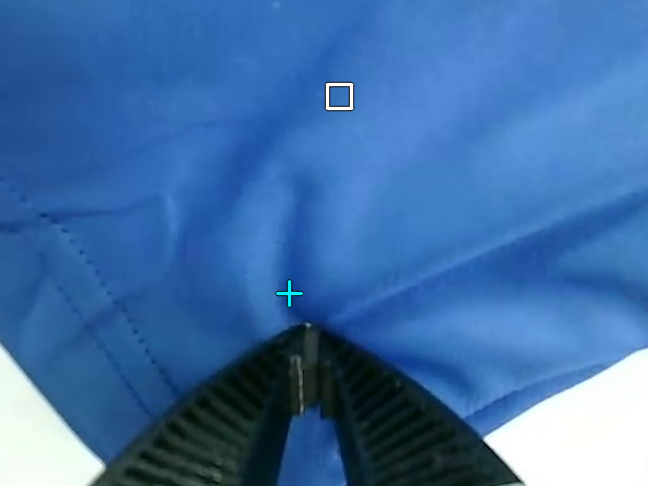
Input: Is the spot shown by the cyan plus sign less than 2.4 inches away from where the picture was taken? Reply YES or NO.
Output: NO
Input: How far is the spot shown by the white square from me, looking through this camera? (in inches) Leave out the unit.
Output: 4.3
